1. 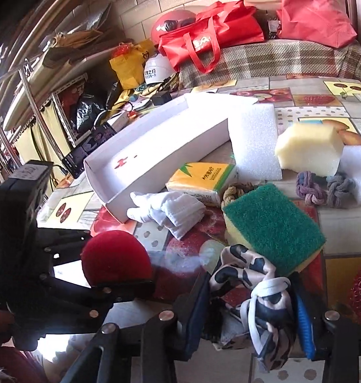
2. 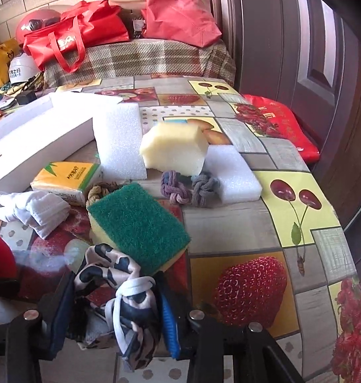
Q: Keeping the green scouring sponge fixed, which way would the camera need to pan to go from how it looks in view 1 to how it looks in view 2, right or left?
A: right
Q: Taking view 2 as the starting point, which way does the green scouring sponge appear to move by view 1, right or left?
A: right
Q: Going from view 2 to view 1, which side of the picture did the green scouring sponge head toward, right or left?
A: right
